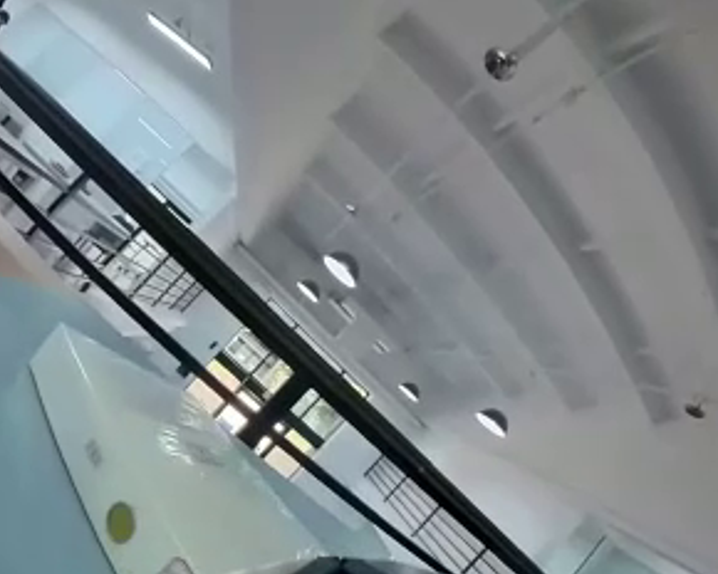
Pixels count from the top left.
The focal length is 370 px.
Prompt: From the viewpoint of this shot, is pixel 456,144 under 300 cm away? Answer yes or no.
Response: no

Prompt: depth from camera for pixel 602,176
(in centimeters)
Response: around 311.0 cm

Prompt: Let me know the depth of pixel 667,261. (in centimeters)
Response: around 305.9 cm

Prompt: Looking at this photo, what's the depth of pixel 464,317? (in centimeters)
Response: around 577.7 cm

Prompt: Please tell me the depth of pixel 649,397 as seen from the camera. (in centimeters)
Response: around 413.2 cm

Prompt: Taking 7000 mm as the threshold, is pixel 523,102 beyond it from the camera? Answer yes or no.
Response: no

